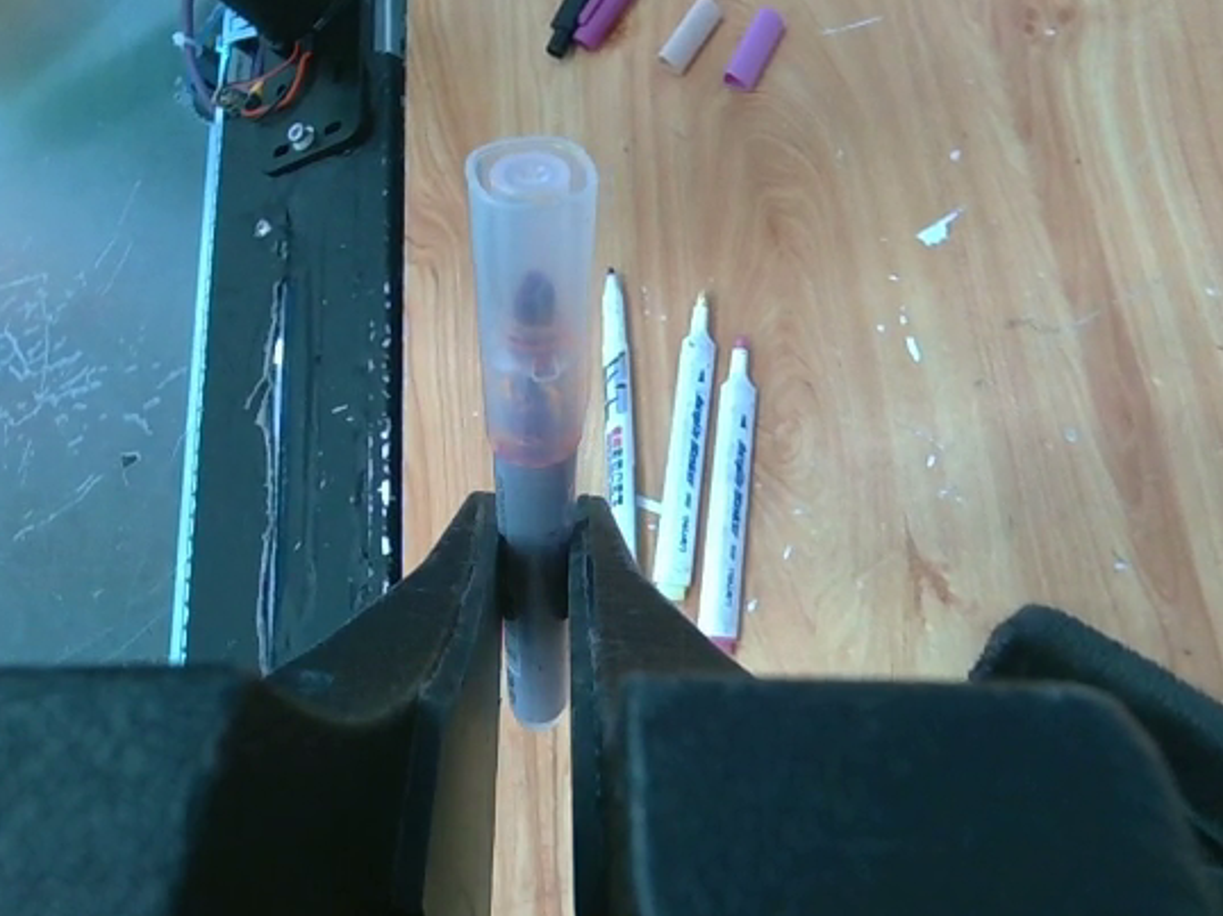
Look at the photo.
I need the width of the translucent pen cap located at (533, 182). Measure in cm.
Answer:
1.2 centimetres
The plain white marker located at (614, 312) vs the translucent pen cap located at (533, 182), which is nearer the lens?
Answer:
the translucent pen cap
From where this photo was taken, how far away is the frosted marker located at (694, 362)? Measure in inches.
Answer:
12.5 inches
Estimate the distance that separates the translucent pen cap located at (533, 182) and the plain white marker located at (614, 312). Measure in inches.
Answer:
10.3 inches
